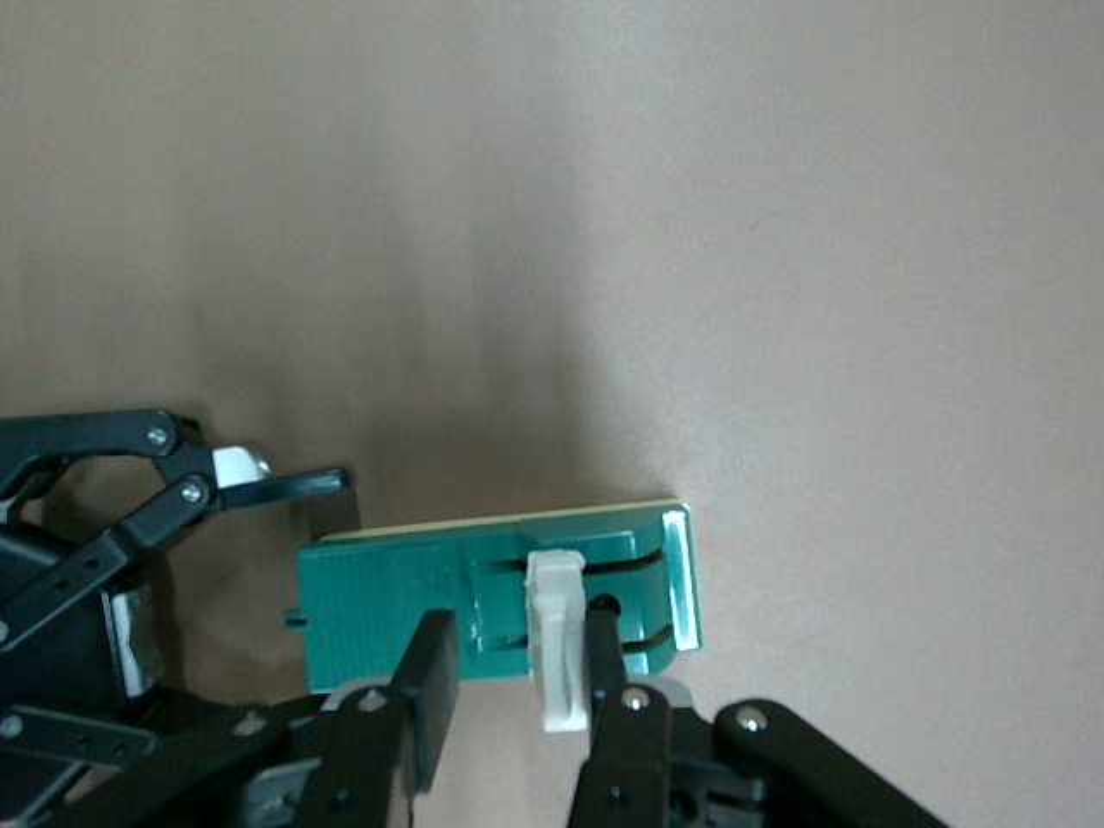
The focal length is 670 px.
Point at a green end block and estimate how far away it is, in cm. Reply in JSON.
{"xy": [370, 582], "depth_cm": 19.5}
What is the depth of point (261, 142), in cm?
23.0
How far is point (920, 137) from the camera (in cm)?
22.4
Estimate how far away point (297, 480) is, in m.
0.210
